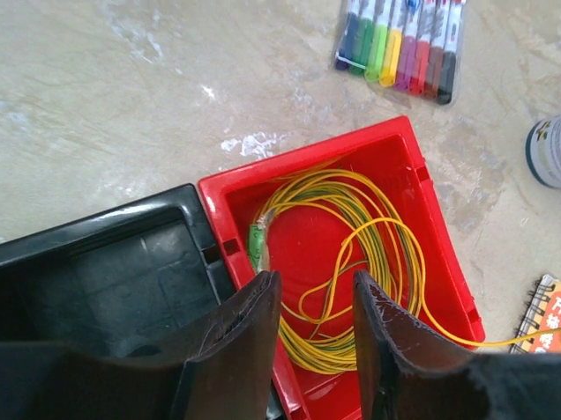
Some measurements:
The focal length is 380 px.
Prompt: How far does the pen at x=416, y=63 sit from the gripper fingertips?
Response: I estimate 21.4 centimeters.

